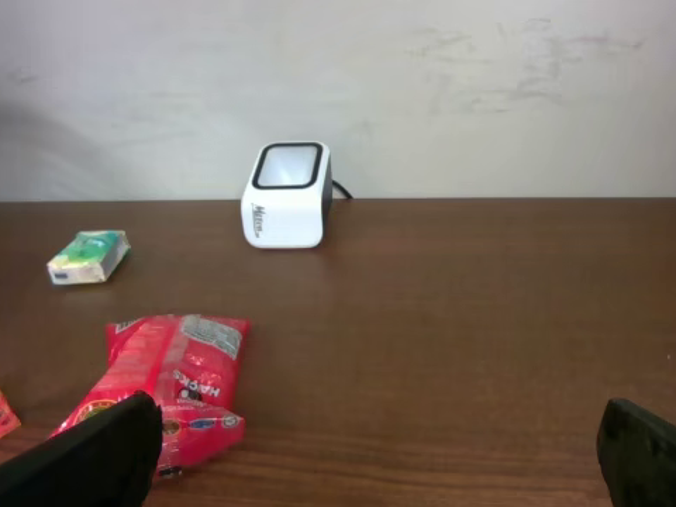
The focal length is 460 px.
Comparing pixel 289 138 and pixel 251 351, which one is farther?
pixel 289 138

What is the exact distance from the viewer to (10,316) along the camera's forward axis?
18.10 inches

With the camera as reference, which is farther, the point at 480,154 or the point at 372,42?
the point at 480,154

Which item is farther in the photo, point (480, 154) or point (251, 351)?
point (480, 154)

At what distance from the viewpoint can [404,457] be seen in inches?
10.82

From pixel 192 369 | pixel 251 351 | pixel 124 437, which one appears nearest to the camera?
pixel 124 437

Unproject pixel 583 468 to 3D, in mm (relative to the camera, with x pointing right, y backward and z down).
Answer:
(143, -252, 125)

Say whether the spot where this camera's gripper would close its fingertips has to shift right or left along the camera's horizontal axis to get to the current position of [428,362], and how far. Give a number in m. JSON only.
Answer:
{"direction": "right", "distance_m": 0.061}

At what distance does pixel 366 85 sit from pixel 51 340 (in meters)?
0.43

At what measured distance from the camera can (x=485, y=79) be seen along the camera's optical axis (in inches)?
21.03

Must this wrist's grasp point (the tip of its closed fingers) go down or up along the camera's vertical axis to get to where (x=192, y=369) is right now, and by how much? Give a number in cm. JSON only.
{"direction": "down", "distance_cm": 4.3}

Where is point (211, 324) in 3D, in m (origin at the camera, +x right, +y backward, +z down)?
(-0.094, -0.356, 0.054)

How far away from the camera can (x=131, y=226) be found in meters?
0.62

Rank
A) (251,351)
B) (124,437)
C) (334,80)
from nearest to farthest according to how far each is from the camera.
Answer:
(124,437)
(251,351)
(334,80)

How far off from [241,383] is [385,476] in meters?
0.13

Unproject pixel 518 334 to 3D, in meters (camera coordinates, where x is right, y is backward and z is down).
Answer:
(0.147, -0.357, 0.065)

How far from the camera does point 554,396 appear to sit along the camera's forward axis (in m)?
0.30

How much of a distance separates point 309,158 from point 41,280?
31.6 cm

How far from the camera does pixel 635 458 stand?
3.02 inches

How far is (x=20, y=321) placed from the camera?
44.8cm

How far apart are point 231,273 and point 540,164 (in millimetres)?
405

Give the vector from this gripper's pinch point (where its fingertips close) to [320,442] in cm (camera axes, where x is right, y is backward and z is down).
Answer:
(-1.9, -19.6, 8.5)

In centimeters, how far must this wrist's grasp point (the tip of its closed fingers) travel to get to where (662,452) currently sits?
5.1

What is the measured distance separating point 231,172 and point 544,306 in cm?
45.4

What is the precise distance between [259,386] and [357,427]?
83 millimetres

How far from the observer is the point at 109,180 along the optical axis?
0.70 meters

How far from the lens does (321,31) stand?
1.780 feet
